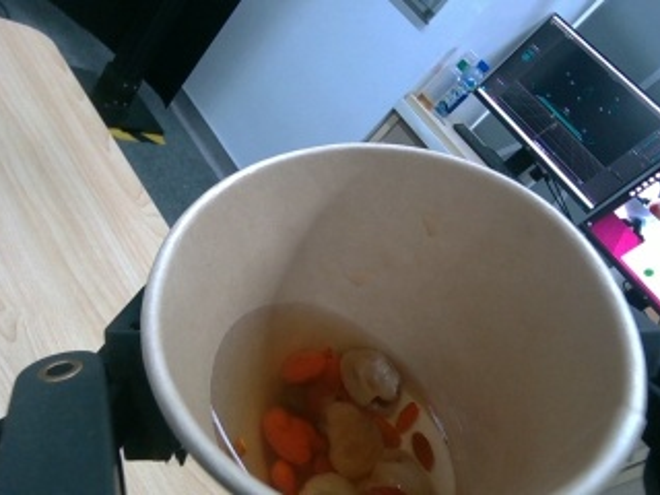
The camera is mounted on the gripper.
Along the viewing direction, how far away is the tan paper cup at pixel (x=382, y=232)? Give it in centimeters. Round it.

11 cm

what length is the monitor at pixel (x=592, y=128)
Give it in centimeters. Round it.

59 cm

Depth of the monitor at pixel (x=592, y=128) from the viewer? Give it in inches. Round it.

58 in

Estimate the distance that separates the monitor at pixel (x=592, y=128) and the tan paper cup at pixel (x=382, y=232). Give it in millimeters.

1676 mm

